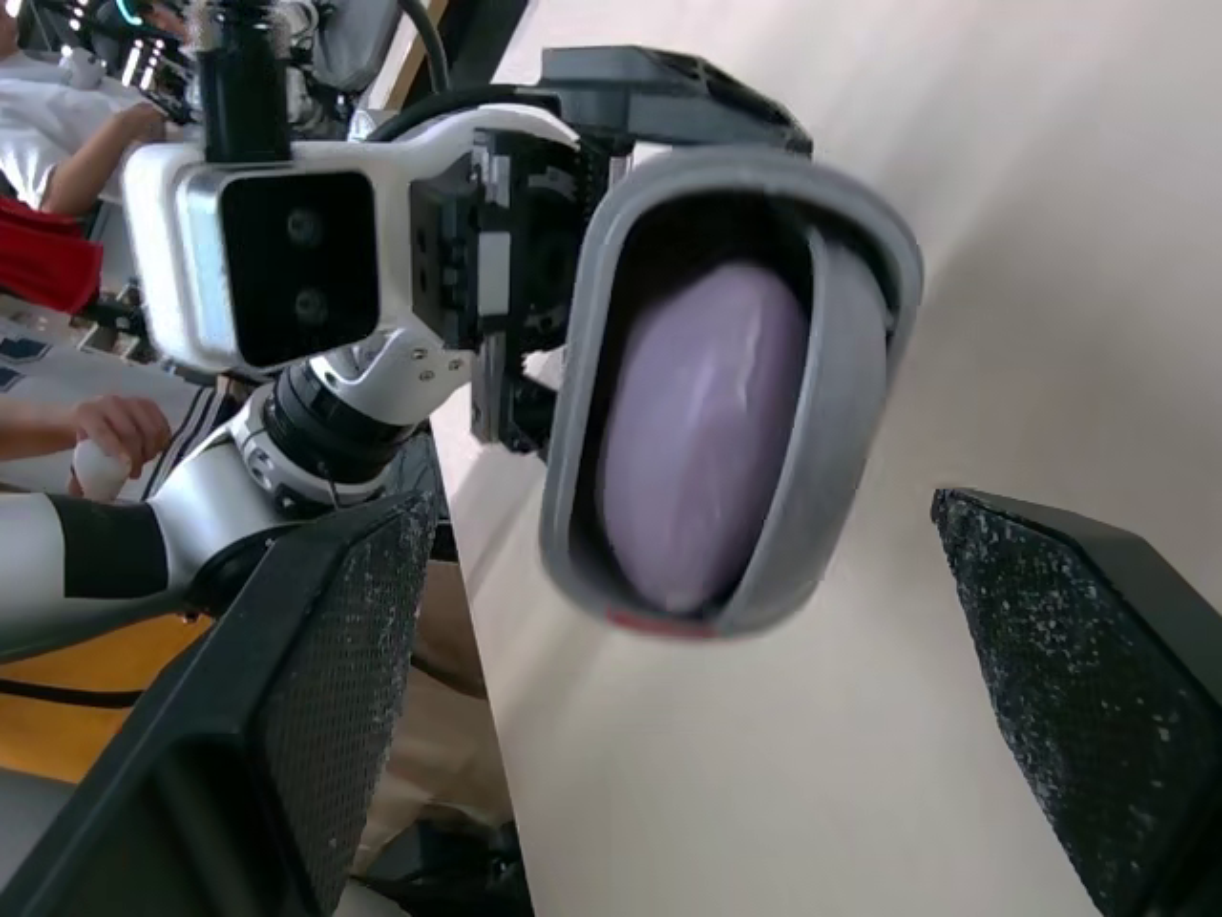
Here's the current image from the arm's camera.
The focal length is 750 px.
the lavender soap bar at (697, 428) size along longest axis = 3.9 centimeters
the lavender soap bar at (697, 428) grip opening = 2.0 centimeters
